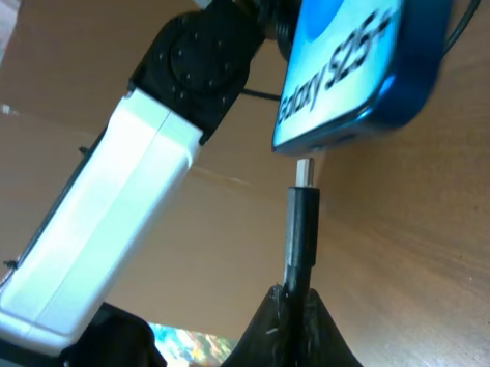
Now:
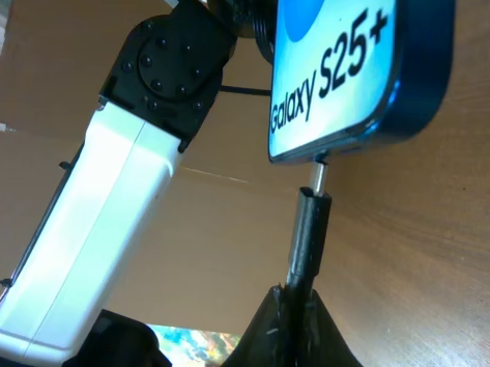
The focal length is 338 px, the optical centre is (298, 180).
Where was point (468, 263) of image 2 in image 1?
[477, 284]
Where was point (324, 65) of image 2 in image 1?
moved
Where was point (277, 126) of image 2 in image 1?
moved
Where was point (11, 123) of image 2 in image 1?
[16, 105]
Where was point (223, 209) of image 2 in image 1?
[222, 210]
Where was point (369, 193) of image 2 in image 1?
[374, 204]
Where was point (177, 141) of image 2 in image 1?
[199, 133]
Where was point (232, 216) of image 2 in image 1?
[231, 217]
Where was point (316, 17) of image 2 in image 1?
moved
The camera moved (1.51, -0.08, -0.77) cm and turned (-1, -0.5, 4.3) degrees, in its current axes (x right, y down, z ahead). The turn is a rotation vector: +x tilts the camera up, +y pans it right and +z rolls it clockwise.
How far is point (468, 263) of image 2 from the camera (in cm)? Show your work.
Same point in image 1: (477, 284)
Lens distortion: small
Corrected for the turn = (477, 284) rotated by (1, 0.5, -4.3) degrees = (487, 264)
Shift in x = 487 - 468 = 19 px
Pixels from centre = 487 - 298 = 189 px
Depth = (focal length * move right - pixels from centre * move ahead) / shift = (338 * 1.51 - 189 * (-0.77)) / 19 = (510.38 - (-145.53)) / 19 = 655.91 / 19 = 34.5 cm
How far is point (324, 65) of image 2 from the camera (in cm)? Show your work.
Same point in image 1: it moved, so can't triangulate
Depth by eye ≈ 6.2 cm
